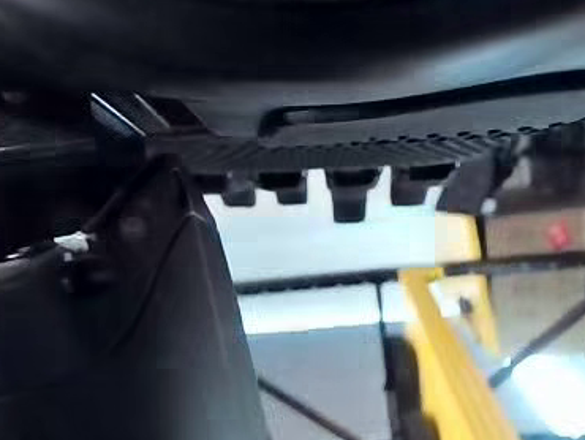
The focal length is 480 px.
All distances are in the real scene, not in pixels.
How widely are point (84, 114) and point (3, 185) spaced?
14mm

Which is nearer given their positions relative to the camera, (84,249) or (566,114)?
(84,249)

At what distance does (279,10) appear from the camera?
0.055 m

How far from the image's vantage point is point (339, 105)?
71 millimetres

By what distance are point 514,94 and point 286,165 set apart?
0.040 meters

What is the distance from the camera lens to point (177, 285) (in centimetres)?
6.3

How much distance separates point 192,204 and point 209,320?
17 mm

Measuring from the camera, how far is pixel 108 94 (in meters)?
0.064

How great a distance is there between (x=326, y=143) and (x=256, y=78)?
0.027m

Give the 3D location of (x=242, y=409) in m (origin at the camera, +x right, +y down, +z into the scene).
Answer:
(-0.008, 0.030, 0.074)

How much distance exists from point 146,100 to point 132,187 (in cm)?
1.5

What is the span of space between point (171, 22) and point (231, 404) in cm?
5.3

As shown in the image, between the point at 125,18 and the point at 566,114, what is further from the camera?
the point at 566,114

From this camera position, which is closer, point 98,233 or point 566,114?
point 98,233

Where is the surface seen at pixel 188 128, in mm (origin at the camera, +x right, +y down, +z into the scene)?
(-17, -15, 78)

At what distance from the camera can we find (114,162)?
63mm

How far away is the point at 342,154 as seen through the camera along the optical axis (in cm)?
9.0

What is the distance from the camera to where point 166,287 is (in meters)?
0.062

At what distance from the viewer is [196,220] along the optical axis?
2.74 inches

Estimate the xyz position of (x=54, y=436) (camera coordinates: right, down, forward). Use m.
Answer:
(-0.027, 0.024, 0.051)

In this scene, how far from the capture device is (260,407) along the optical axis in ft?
0.269
